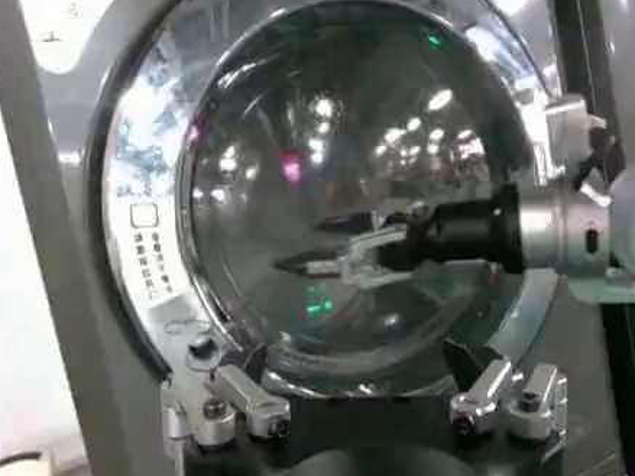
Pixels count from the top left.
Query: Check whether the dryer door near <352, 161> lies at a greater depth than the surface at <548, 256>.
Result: Yep
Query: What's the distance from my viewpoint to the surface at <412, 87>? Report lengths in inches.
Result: 22.4 inches, roughly.
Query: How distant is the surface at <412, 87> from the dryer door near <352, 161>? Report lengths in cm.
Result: That's roughly 12.0 centimeters.
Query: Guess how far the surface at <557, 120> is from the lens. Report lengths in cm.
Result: Its depth is about 31.1 centimeters.
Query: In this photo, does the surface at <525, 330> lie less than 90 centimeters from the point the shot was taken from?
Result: Yep
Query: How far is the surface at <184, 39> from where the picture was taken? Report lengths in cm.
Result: 46.2 centimeters from the camera.
